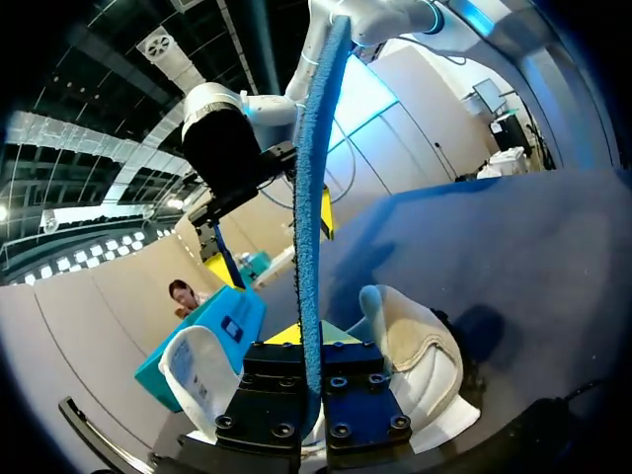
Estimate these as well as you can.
depth of the spot at 371,196
A: 439.6 cm B: 303.1 cm C: 209.0 cm
Answer: C
For the spot at 390,257 and the spot at 158,322, which is farther from the camera?
A: the spot at 158,322 B: the spot at 390,257
Answer: A
From this vantage point, how far off is the spot at 145,317?
A: 289.0 cm B: 147.4 cm C: 75.2 cm D: 38.3 cm
Answer: B
What distance is the spot at 261,367 from the camera at?
A: 3.4 cm B: 6.8 cm
Answer: B
Is the spot at 217,211 nearer to the point the photo was taken from than the spot at 307,81?
A: No B: Yes
Answer: B
